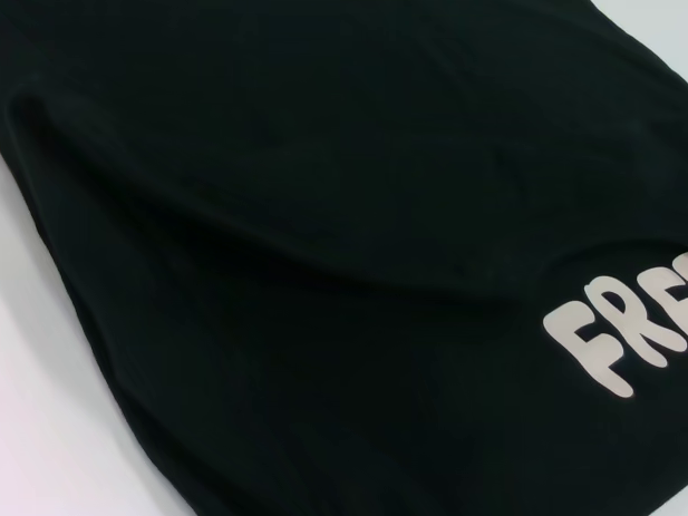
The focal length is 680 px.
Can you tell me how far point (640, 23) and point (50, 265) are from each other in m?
0.590

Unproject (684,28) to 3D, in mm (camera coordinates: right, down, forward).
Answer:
(335, -227, 685)

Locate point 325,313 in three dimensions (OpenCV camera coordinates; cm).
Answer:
(-0.7, 2.1, 24.9)

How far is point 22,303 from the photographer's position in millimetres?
216

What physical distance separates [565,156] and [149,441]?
293 millimetres

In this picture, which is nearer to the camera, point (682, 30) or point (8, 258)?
point (8, 258)

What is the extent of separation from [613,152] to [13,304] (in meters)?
0.352

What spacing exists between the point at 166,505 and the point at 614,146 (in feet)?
1.164

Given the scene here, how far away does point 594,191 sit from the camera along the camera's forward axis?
1.251 ft

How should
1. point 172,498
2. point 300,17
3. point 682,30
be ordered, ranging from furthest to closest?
1. point 682,30
2. point 300,17
3. point 172,498

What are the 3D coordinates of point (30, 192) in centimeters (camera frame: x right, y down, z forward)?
(-11.3, -2.4, 24.6)

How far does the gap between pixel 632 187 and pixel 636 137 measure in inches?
2.66

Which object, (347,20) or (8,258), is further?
(347,20)

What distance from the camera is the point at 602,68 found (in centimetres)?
50.4

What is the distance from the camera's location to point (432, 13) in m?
0.467

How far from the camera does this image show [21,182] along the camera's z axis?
24.7 cm

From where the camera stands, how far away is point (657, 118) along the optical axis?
1.596 ft

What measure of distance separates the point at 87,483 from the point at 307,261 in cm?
10.5

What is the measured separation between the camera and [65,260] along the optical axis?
22.9cm

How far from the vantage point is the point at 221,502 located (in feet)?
0.633

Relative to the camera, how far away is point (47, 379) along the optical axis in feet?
0.664

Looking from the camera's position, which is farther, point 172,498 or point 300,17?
point 300,17

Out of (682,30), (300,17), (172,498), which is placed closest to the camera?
(172,498)
